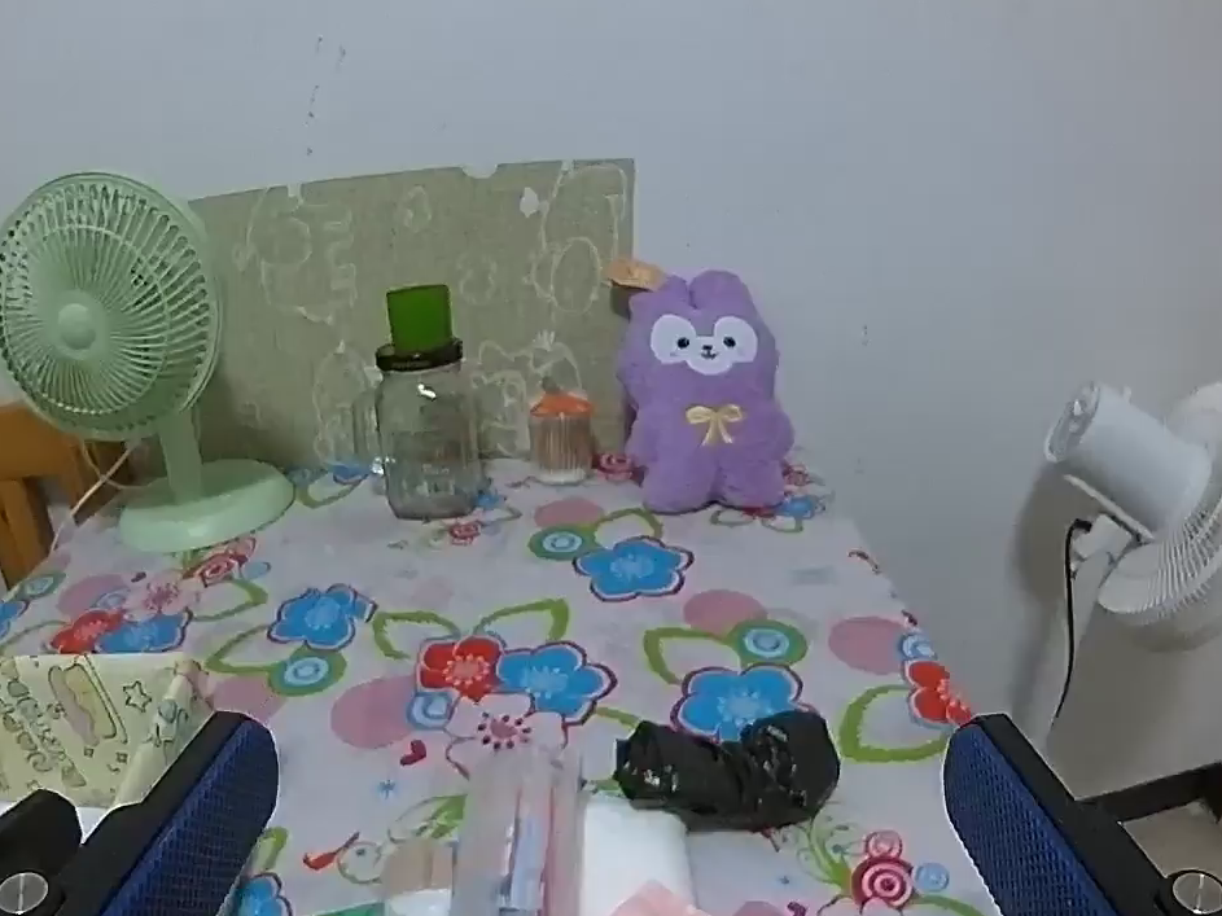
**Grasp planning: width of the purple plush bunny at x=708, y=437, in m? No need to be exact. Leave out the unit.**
0.12

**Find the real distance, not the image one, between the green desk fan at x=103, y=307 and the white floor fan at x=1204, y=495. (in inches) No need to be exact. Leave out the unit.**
37

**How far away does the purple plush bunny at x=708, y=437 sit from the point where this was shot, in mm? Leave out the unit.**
634

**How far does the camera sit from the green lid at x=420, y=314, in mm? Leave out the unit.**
603

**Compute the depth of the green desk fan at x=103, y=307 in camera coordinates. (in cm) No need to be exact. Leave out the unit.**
49

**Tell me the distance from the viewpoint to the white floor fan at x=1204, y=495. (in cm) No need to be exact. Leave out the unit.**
59

